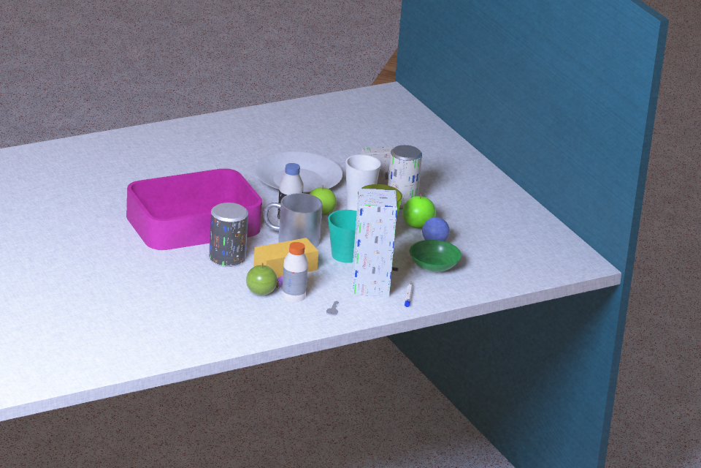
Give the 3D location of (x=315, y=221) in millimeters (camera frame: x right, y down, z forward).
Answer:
(-70, -26, 4968)

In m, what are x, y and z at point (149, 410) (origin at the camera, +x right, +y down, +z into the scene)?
(-0.461, 0.404, 5.644)

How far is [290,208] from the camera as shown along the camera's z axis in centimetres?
502.4

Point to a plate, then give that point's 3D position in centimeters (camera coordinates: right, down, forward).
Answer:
(309, 173), at (-8.8, -12.9, 527.7)

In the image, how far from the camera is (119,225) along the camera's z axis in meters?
5.029

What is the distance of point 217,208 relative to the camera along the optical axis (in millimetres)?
4894

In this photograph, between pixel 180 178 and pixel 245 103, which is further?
pixel 245 103

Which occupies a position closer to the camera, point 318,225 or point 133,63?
point 318,225

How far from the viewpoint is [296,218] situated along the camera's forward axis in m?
4.951

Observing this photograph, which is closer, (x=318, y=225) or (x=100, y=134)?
(x=318, y=225)

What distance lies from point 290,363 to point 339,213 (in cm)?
96.2

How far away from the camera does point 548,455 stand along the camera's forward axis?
5403 millimetres

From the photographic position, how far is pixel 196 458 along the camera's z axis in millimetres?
5488

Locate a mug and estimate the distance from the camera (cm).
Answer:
(297, 218), 495.1 cm

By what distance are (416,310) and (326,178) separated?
1.794 ft

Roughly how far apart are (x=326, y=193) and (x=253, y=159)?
28.6 cm

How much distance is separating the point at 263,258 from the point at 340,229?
16.9 cm

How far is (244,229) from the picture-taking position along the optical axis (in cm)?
488.8

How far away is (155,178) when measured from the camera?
5073 mm
